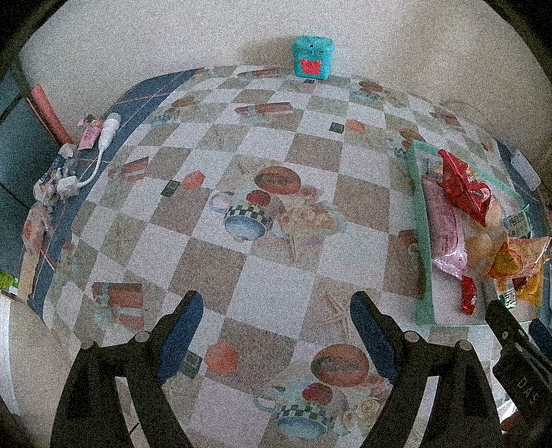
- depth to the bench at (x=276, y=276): 19 cm
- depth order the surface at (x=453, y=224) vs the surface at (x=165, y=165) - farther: the surface at (x=165, y=165)
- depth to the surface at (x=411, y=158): 22 cm
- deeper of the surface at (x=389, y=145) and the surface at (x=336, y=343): the surface at (x=389, y=145)
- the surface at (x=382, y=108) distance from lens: 30 cm
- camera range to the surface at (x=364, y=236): 20 cm
